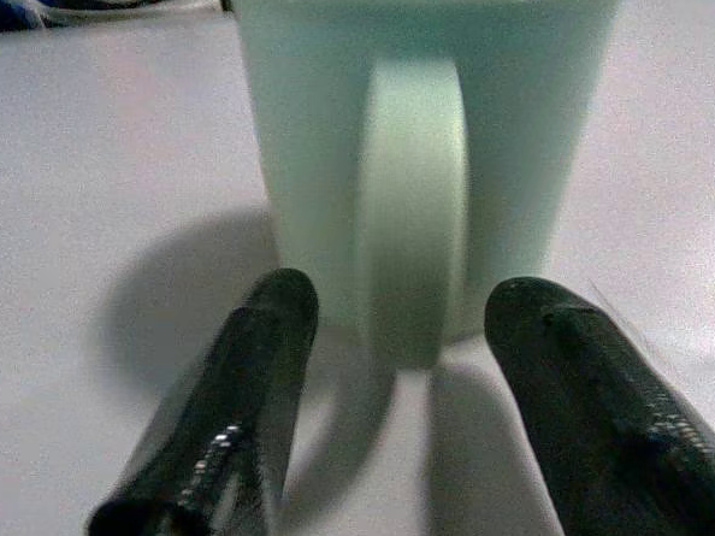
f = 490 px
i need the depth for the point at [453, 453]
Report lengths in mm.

102 mm.

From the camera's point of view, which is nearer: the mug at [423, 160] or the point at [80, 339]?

The mug at [423, 160].

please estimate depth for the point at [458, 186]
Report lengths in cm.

6.7 cm.

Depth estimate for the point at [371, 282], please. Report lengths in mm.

76 mm.

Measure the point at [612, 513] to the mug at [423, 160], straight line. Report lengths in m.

0.052 m.

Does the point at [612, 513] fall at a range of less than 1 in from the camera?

No.

